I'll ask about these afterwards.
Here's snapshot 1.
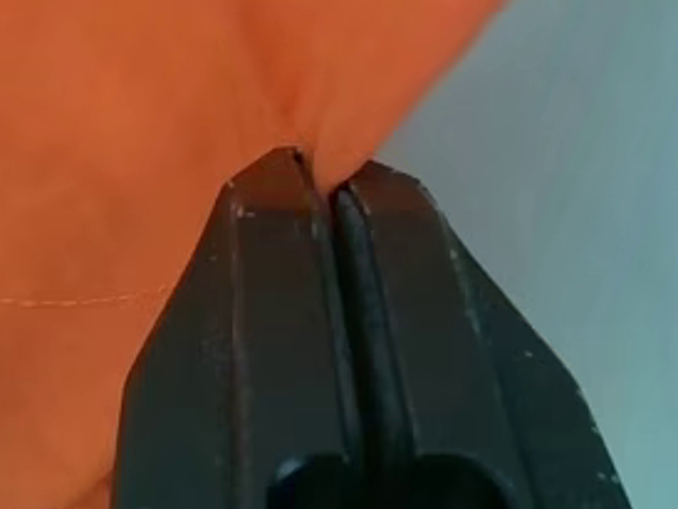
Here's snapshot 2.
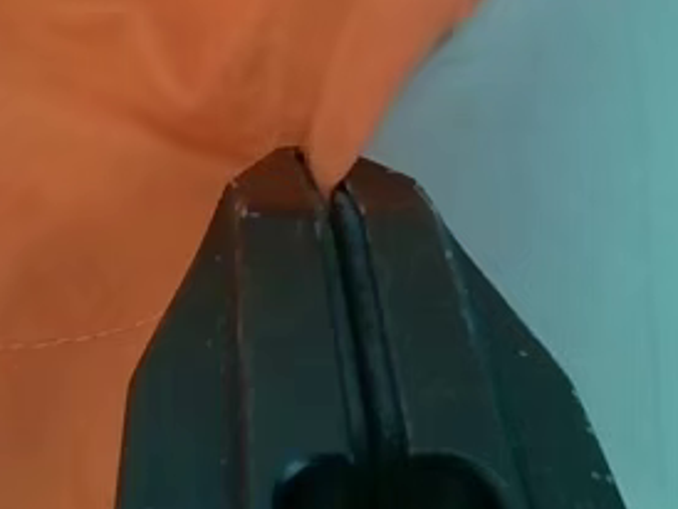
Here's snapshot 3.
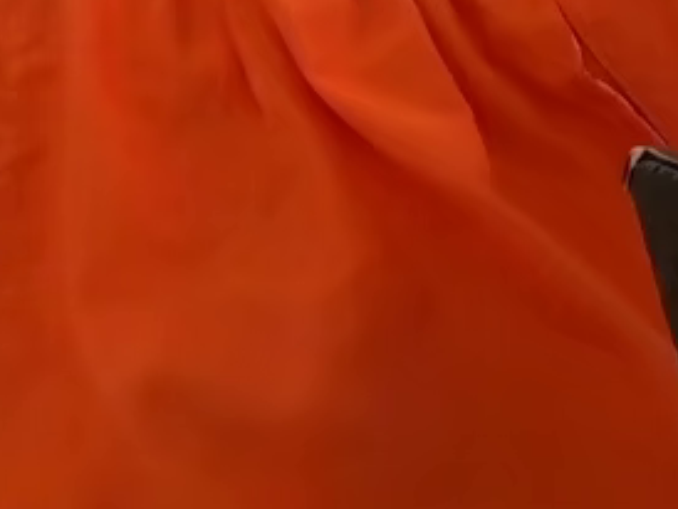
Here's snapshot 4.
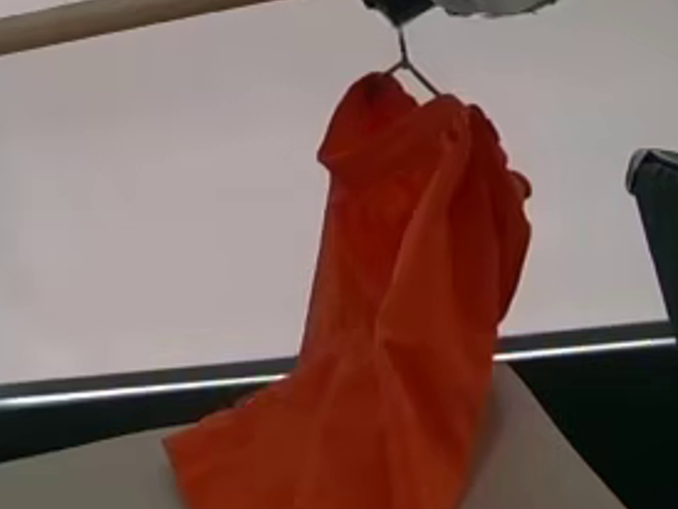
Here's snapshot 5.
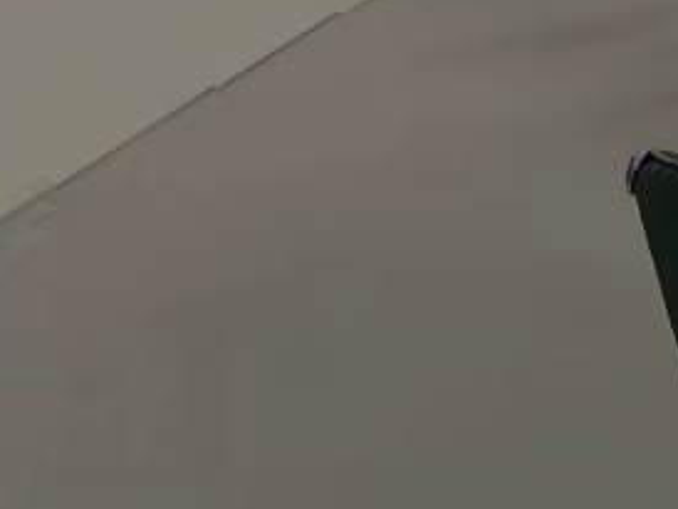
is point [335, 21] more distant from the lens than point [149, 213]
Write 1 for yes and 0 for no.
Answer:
1
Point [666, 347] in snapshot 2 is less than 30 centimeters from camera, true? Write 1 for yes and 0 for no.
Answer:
1
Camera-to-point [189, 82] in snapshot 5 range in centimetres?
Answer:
45.2 centimeters.
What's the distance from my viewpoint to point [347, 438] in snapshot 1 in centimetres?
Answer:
6.4 centimeters.
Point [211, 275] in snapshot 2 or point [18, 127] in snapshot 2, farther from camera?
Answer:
Point [18, 127] in snapshot 2.
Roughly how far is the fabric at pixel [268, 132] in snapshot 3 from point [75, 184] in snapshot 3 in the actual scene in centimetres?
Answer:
4.7 centimeters.
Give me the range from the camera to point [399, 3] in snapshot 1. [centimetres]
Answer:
9.7 centimeters.
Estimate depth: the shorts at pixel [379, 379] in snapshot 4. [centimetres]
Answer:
55.4 centimeters.
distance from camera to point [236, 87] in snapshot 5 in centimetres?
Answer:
44.2 centimeters.
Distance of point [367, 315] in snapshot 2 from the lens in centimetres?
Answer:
7.1 centimeters.
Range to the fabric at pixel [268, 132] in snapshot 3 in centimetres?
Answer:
22.6 centimeters.
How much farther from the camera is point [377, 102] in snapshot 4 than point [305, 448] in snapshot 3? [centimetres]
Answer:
43.6 centimeters.
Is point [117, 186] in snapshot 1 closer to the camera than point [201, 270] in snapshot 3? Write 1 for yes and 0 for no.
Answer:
1
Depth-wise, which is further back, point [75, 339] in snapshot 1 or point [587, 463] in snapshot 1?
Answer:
Point [75, 339] in snapshot 1.
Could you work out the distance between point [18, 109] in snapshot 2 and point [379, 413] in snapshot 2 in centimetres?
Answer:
5.7 centimeters.
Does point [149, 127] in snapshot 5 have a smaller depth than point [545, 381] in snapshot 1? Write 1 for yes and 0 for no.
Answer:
0
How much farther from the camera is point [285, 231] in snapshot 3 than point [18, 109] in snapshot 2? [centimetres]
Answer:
11.1 centimeters.
